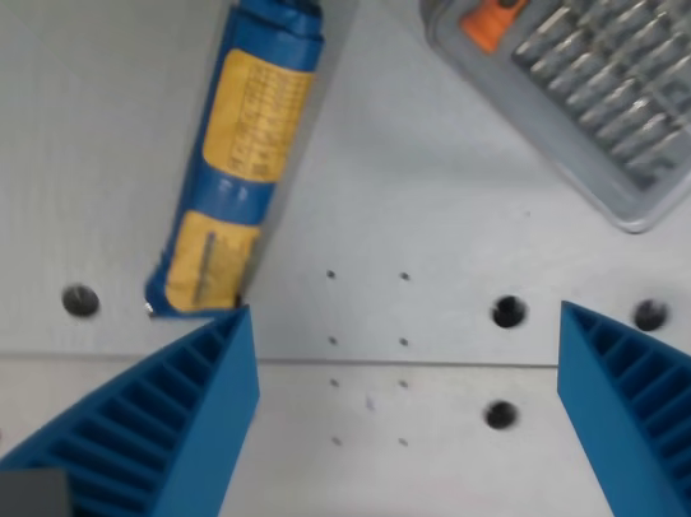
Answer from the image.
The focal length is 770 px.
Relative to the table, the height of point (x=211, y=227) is 1.2 in.
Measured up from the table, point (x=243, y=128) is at 1.2 in.
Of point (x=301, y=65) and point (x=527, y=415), point (x=527, y=415) is lower.
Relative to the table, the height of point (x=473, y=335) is 0.0 in.
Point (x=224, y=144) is 1.2 in above the table.
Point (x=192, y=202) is 1.1 in above the table.
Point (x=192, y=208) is 1.1 in above the table.
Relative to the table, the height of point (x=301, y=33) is 1.2 in.
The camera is 13.7 in above the table.
